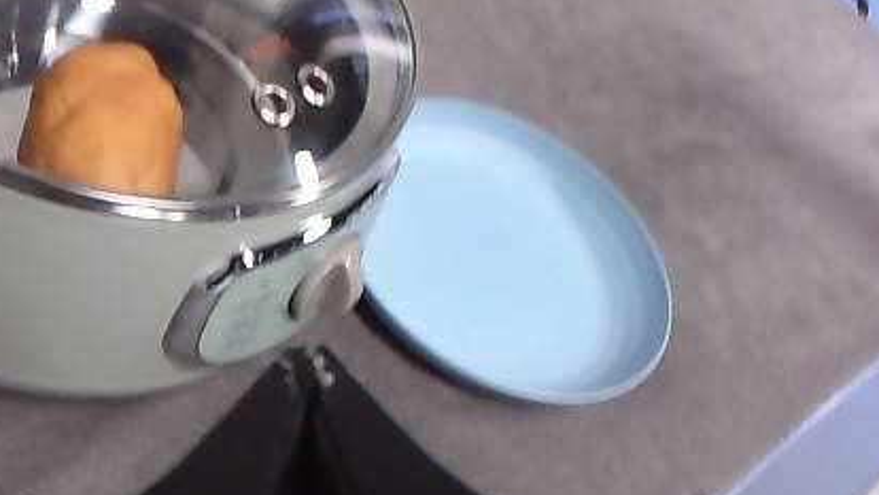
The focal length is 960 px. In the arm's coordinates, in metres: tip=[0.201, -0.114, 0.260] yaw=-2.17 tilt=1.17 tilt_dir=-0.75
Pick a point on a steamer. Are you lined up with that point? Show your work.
Steamer: pixel (39, 249)
Going straight down, the gripper lands: below the picture
Error right in the picture ~ -0.042 m
Error up in the picture ~ 0.127 m
Picture right, in the arm's axes = (cos(yaw), sin(yaw)) = (cos(-2.17), sin(-2.17)) = (-0.564, -0.826)
Picture up, in the arm's axes = (-sin(yaw), cos(yaw)) = (0.826, -0.564)
Move = error right * picture right + error up * picture up = -0.042 * (-0.564, -0.826) + 0.127 * (0.826, -0.564) = (0.129, -0.037) m
Target = tip + move = (0.201, -0.114) + (0.129, -0.037) = (0.330, -0.151) m
Distance to move = sqrt(0.129**2 + (-0.037)**2) = 0.134 m
Lined up (within 0.02 m)? 0.134 >= 0.02, so no
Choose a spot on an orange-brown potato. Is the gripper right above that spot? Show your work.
Orange-brown potato: pixel (102, 117)
Going straight down, the gripper lands: below the picture
Error right in the picture ~ -0.031 m
Error up in the picture ~ 0.200 m
Picture right, in the arm's axes = (cos(yaw), sin(yaw)) = (cos(-2.17), sin(-2.17)) = (-0.564, -0.826)
Picture up, in the arm's axes = (-sin(yaw), cos(yaw)) = (0.826, -0.564)
Move = error right * picture right + error up * picture up = -0.031 * (-0.564, -0.826) + 0.200 * (0.826, -0.564) = (0.183, -0.087) m
Target = tip + move = (0.201, -0.114) + (0.183, -0.087) = (0.384, -0.201) m
Distance to move = sqrt(0.183**2 + (-0.087)**2) = 0.203 m
Lined up (within 0.02 m)? 0.203 >= 0.02, so no
